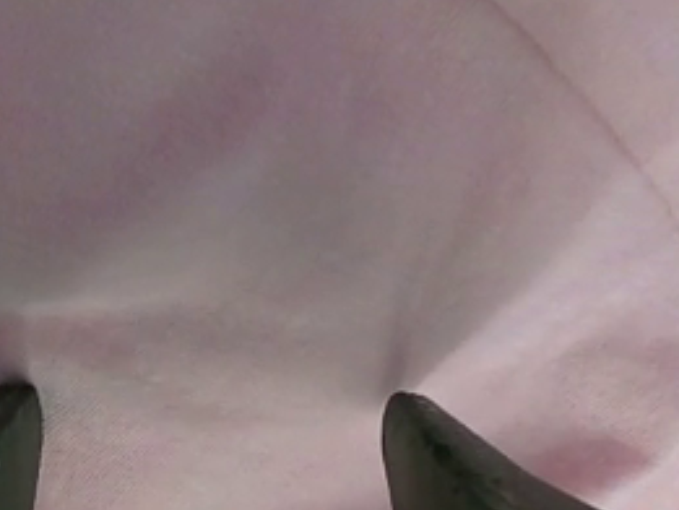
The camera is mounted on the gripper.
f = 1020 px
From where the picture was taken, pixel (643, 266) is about 15.4 centimeters away.
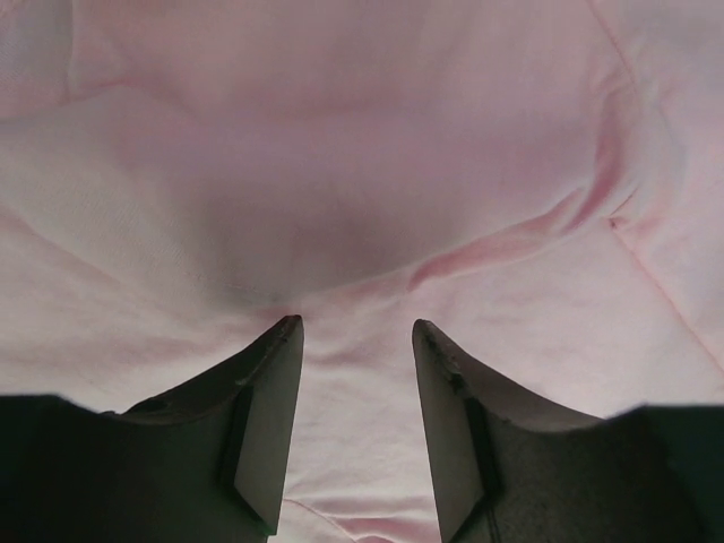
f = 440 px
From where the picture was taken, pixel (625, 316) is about 20.3 centimeters away.
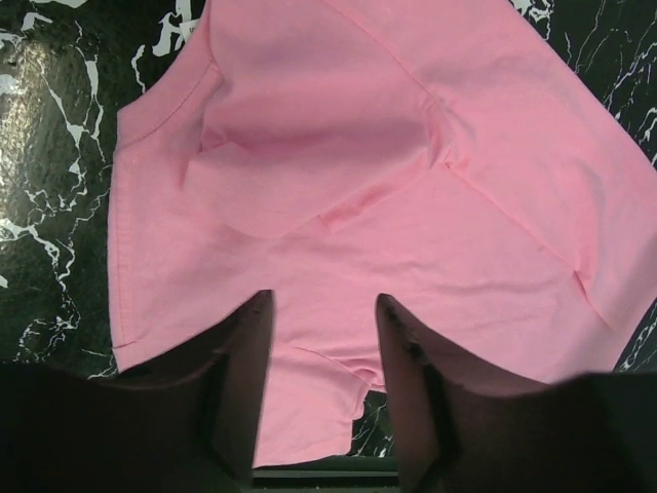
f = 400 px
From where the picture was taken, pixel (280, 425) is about 35.9 centimeters away.
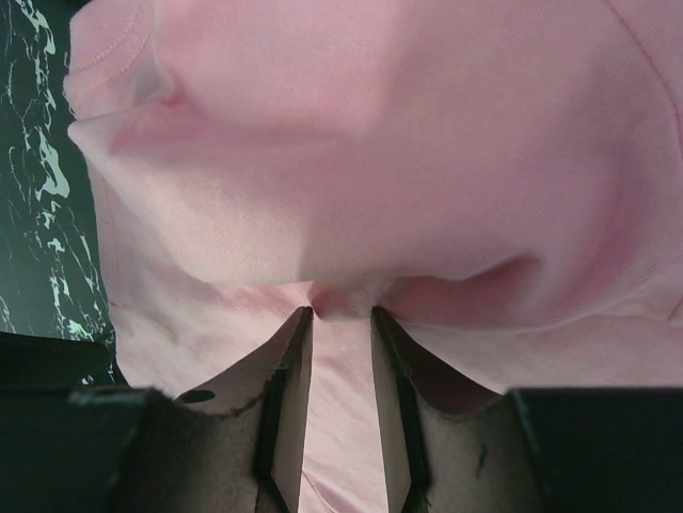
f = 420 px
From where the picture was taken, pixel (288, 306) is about 16.9 centimeters away.
